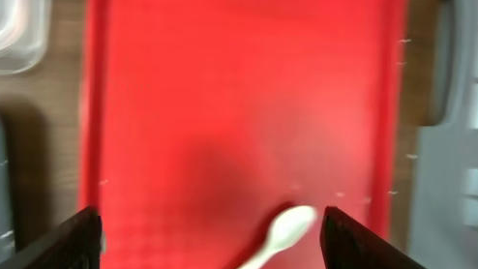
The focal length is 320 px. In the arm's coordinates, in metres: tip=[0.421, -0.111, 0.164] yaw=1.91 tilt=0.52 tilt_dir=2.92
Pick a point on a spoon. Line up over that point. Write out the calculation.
Spoon: pixel (282, 233)
Spot straight below the gripper: (152, 147)
Error right in the picture ≈ 0.119 m
Error up in the picture ≈ -0.082 m
Picture right, in the arm's axes = (cos(yaw), sin(yaw)) = (cos(1.91), sin(1.91)) = (-0.333, 0.943)
Picture up, in the arm's axes = (-sin(yaw), cos(yaw)) = (-0.943, -0.333)
Move = error right × picture right + error up × picture up = 0.119 × (-0.333, 0.943) + (-0.082) × (-0.943, -0.333) = (0.038, 0.140) m
Target = tip + move = (0.421, -0.111) + (0.038, 0.140) = (0.459, 0.029) m
Length of the move = √(0.038² + 0.140²) = 0.145 m
Lined up before the move (within 0.02 m)? 0.145 ≥ 0.02, so no
